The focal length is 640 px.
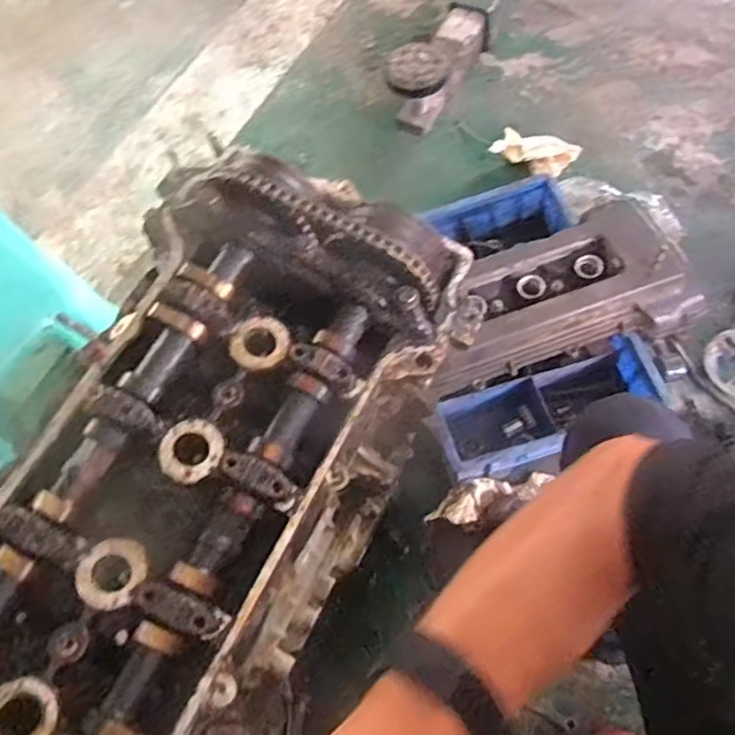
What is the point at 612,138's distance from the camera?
1.180 metres

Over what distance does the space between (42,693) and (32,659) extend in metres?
0.021

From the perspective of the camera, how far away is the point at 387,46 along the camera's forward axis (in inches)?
51.42

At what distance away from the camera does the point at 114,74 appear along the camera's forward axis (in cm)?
139.4

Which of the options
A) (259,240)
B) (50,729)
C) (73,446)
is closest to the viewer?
(50,729)

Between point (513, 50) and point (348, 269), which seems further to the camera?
point (513, 50)

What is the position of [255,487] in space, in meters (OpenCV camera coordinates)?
(-0.069, 0.075, 0.398)

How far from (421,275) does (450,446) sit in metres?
0.463

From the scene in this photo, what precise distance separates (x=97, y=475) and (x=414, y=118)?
114.8 centimetres

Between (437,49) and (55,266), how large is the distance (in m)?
0.823

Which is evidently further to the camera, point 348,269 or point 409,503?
point 409,503

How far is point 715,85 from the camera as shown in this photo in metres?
1.199

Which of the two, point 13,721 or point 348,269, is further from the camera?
point 348,269

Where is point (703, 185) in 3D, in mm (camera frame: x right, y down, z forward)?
(604, -326, 1123)

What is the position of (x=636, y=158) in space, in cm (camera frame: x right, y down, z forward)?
(49.3, -38.3, 115.5)

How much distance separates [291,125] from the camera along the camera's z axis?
1393 millimetres

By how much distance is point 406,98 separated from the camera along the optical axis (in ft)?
4.386

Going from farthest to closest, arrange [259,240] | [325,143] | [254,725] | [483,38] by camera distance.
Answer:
[325,143]
[483,38]
[254,725]
[259,240]

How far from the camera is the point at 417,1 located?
1323mm

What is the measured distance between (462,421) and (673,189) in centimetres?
62.4

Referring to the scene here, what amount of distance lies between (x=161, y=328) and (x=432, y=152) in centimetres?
106.6

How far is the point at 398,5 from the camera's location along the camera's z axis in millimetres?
1330

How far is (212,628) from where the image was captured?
0.377m
